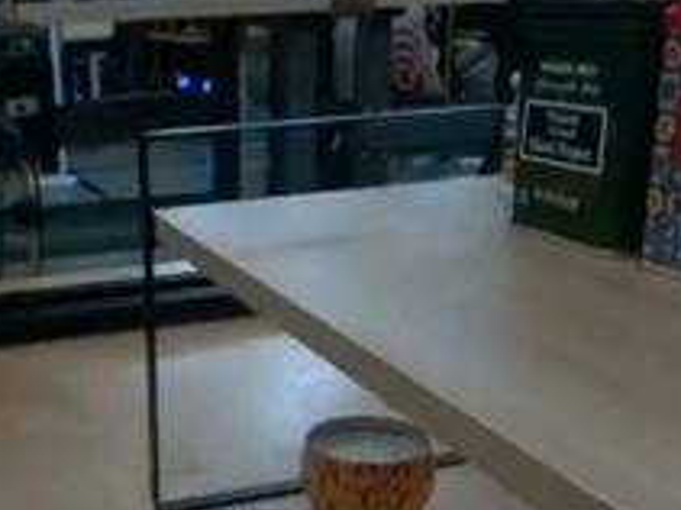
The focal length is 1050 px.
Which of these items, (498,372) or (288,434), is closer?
(498,372)

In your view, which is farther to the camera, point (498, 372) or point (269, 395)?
point (269, 395)

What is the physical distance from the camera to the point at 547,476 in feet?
0.695

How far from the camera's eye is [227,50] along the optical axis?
9.836 ft

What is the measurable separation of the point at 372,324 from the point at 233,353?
43.7 centimetres

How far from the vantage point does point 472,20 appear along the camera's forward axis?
9.652ft

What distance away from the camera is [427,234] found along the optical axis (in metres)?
0.401

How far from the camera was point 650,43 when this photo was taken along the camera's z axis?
0.353m

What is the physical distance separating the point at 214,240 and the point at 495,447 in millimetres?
189

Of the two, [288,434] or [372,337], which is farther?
[288,434]

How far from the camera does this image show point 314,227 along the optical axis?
0.413m

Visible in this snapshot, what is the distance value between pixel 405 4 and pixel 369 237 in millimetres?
2340

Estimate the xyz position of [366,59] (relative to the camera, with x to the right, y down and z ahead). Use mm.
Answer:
(50, -477, 2746)

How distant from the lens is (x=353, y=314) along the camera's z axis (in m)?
0.299

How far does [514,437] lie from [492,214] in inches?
8.63

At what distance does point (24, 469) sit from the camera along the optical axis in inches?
20.82

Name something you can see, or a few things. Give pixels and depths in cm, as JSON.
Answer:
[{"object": "small round tin", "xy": [372, 469], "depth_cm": 47.6}]

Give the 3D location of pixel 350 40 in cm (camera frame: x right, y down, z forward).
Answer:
(1.1, -52.7, 275.5)
